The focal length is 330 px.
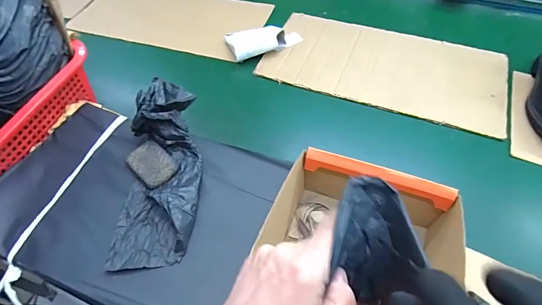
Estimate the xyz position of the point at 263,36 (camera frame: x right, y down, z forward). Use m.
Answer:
(-0.019, -0.279, 0.789)

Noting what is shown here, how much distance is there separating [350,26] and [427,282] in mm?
765

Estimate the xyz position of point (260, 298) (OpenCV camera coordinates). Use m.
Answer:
(-0.006, 0.091, 0.204)

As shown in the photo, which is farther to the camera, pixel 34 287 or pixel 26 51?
pixel 26 51

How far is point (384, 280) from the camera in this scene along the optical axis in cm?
26.0

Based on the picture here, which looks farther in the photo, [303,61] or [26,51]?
[303,61]

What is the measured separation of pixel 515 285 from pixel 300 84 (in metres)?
0.60

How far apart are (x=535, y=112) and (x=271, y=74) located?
529 mm

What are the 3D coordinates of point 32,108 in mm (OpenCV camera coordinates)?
(-343, -64, 470)

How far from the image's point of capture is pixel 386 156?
66.0 centimetres

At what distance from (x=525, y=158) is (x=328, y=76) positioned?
399 millimetres

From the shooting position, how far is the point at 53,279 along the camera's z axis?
0.39 metres

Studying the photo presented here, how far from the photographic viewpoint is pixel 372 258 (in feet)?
0.83

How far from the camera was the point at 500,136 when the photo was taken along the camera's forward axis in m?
0.61

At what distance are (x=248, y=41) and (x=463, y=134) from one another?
0.50m

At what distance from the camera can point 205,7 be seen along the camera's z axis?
918 mm

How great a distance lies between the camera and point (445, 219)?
0.41 meters

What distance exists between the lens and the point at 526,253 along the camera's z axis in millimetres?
520

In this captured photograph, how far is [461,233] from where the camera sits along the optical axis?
0.37m

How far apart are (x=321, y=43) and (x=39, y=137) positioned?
616mm

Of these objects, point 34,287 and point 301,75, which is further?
point 301,75

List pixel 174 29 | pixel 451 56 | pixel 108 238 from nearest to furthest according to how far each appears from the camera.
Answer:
pixel 108 238, pixel 451 56, pixel 174 29

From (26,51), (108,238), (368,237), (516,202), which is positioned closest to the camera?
(368,237)
